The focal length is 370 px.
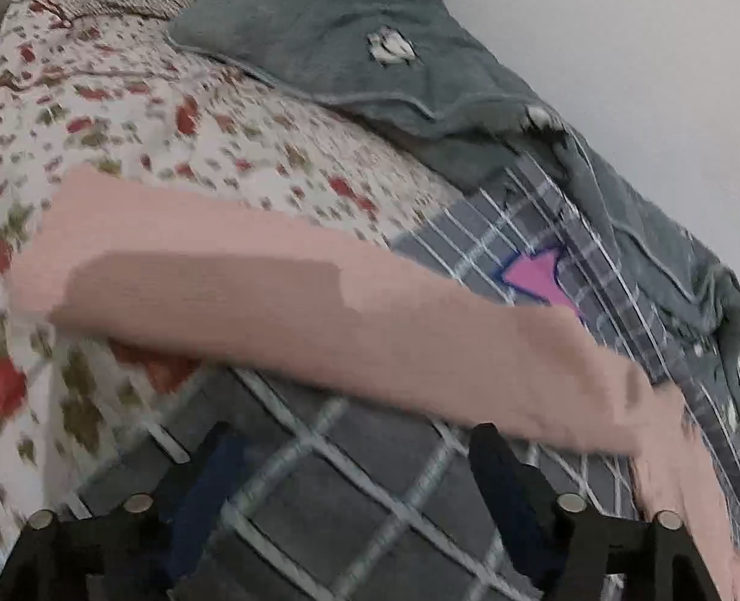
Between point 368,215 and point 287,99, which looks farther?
point 287,99

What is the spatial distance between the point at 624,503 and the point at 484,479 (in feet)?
0.551

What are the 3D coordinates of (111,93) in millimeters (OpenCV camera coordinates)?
(-173, -148, 180)

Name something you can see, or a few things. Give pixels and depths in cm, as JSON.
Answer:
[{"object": "floral sheet", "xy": [60, 153], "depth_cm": 13.1}]

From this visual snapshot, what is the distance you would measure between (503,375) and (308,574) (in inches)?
5.11

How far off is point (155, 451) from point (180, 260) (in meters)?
0.070

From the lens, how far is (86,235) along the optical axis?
109 mm

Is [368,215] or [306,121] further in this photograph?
[306,121]

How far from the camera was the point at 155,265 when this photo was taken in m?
0.118

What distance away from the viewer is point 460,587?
96 mm

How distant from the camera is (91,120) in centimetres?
15.4

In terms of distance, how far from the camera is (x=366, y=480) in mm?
109

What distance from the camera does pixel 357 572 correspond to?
90 millimetres

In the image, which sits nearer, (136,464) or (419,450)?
(136,464)

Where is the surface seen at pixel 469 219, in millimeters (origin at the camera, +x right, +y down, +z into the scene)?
(89, -73, 319)

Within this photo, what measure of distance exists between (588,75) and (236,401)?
3.125 ft

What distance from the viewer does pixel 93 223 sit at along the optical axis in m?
0.113

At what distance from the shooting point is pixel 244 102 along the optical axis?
0.283 meters
